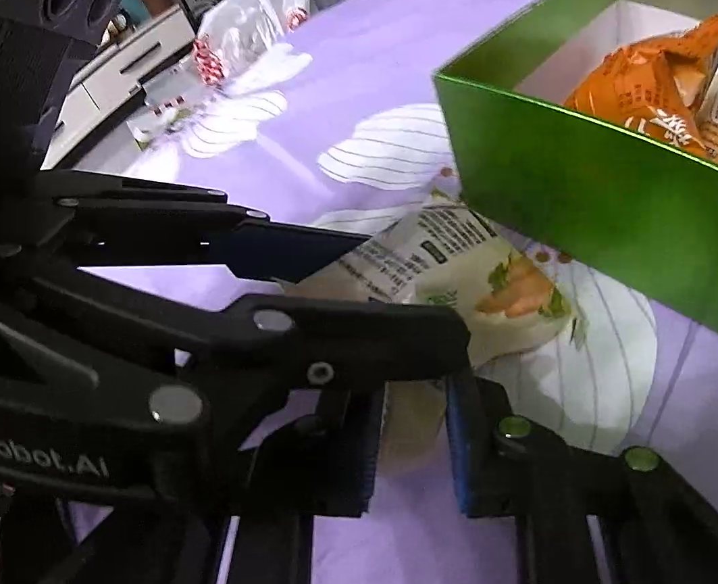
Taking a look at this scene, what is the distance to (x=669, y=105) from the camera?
9.4 cm

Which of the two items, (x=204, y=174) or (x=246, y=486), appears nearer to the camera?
(x=246, y=486)

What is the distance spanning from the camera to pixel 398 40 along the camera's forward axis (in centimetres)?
28.8

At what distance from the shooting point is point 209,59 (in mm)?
634

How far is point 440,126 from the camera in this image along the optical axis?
219 millimetres

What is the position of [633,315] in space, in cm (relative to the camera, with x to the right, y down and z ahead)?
(10.0, 1.1, 12.9)

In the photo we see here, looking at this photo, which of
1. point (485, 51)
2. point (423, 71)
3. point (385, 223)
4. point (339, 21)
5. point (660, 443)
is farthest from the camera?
point (339, 21)

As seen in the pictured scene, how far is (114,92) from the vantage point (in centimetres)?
155.8

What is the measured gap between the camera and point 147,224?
0.113 m

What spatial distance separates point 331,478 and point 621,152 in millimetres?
109

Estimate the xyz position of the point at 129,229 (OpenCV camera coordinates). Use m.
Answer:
(-0.070, -0.016, 0.110)

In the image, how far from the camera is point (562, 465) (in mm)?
66

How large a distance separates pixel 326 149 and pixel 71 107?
77.16 inches

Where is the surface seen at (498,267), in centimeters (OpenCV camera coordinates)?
(4.7, -0.8, 13.5)

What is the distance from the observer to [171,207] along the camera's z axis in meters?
0.117

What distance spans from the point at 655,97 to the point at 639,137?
0.032 metres

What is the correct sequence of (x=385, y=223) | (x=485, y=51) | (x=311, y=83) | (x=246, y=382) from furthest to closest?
1. (x=311, y=83)
2. (x=385, y=223)
3. (x=485, y=51)
4. (x=246, y=382)

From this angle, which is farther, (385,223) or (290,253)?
(385,223)

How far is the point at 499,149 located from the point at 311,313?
9.5 cm

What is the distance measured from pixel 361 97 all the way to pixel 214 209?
174 millimetres

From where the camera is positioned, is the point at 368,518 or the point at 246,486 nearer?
the point at 246,486

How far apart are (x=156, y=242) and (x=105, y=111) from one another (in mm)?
2043

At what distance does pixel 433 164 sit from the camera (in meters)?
0.202
